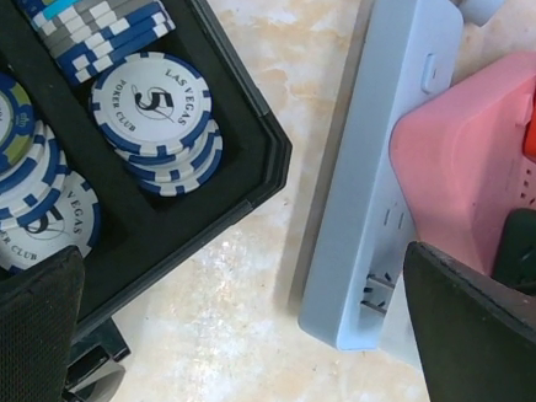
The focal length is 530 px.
What's the forward offset of the pink power strip from the fingertips along the tool axis? I need it in inches.
Answer: That'd be 2.8 in.
Are my finger tips less than 3 in off from the poker chip case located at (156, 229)?
Answer: yes
Looking at the image, how far left or right of the fingertips is the pink power strip? I need it in inches.
Answer: Probably 3.8 in right.
